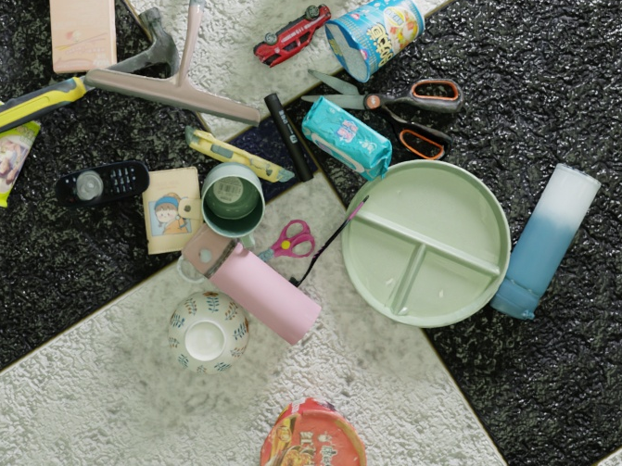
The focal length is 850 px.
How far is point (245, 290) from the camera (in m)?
1.12
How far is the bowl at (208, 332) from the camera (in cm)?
116.3
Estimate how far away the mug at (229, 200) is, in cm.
113.9
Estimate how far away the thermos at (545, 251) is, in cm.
116.3
